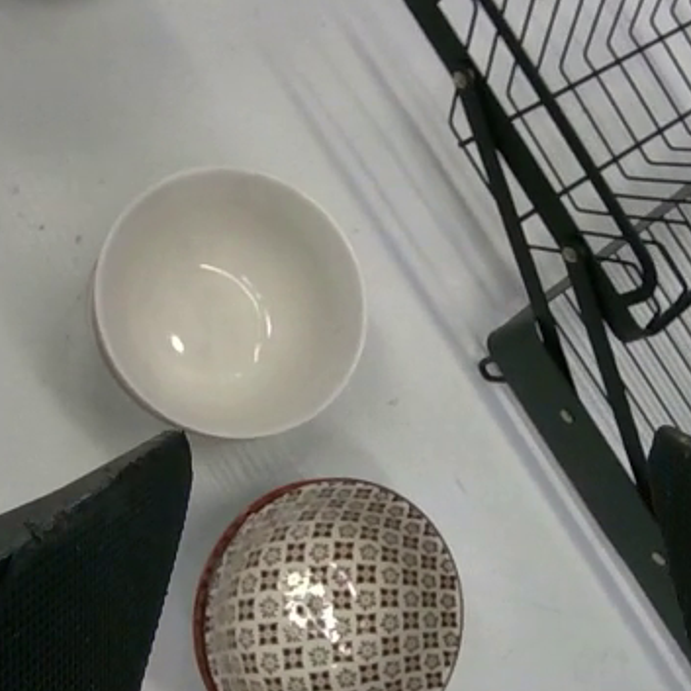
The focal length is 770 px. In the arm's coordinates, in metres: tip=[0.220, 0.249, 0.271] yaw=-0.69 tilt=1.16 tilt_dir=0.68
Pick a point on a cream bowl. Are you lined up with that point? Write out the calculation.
Cream bowl: pixel (231, 302)
Spot straight below the gripper: (201, 488)
Error right in the image ≈ 0.007 m
Error up in the image ≈ 0.092 m
Image right, in the arm's axes = (cos(yaw), sin(yaw)) = (cos(-0.69), sin(-0.69)) = (0.771, -0.637)
Image up, in the arm's axes = (-sin(yaw), cos(yaw)) = (0.637, 0.771)
Move = error right · image right + error up · image up = 0.007 · (0.771, -0.637) + 0.092 · (0.637, 0.771) = (0.064, 0.066) m
New position = tip + move = (0.220, 0.249) + (0.064, 0.066) = (0.284, 0.315) m
Length of the move = √(0.064² + 0.066²) = 0.092 m
Lined up (within 0.02 m)? 0.092 ≥ 0.02, so no
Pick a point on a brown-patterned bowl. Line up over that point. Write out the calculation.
Brown-patterned bowl: pixel (333, 619)
Spot straight below the gripper: (201, 488)
Error right in the image ≈ 0.055 m
Error up in the image ≈ -0.059 m
Image right, in the arm's axes = (cos(yaw), sin(yaw)) = (cos(-0.69), sin(-0.69)) = (0.771, -0.637)
Image up, in the arm's axes = (-sin(yaw), cos(yaw)) = (0.637, 0.771)
Move = error right · image right + error up · image up = 0.055 · (0.771, -0.637) + (-0.059) · (0.637, 0.771) = (0.005, -0.081) m
New position = tip + move = (0.220, 0.249) + (0.005, -0.081) = (0.225, 0.168) m
Length of the move = √(0.005² + (-0.081)²) = 0.081 m
Lined up before the move (within 0.02 m)? 0.081 ≥ 0.02, so no
